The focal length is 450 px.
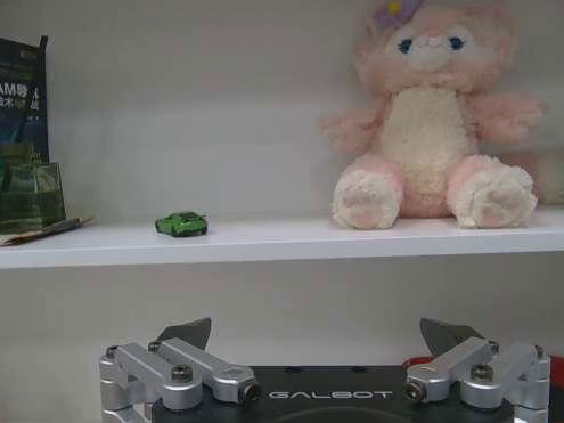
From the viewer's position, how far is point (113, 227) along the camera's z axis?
23.49 inches

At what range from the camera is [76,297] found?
0.727 m

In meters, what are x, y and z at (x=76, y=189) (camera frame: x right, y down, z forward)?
(-0.320, -0.033, 0.703)

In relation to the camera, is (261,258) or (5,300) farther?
(5,300)

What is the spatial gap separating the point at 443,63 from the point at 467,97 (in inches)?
2.08

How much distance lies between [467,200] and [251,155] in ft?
1.088

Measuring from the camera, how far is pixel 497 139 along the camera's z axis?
19.74 inches

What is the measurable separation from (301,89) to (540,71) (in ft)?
1.065

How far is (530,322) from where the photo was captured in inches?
25.42

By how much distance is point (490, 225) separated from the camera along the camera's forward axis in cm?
42.5

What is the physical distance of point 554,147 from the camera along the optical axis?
57.5 centimetres

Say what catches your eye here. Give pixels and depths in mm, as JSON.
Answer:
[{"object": "tiny green toy car", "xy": [181, 225], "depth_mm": 477}, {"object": "pink plush toy", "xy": [428, 114], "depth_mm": 505}]

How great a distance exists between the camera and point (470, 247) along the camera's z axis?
16.12 inches

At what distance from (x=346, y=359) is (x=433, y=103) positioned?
0.403 metres

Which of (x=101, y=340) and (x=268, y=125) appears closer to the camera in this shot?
(x=268, y=125)

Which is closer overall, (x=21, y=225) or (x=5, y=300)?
(x=21, y=225)

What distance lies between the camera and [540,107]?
1.578 ft

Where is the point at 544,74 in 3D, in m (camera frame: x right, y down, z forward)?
(0.354, -0.185, 0.596)
